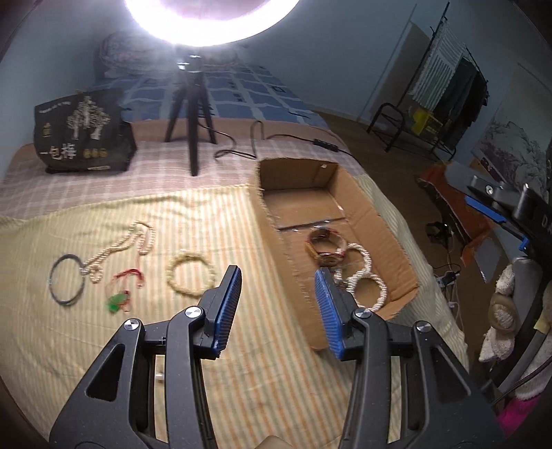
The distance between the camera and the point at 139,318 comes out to 17.7 cm.
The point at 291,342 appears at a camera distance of 21.1 cm.
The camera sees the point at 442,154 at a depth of 228.6 cm.
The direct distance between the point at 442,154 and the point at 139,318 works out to 347.1 cm.
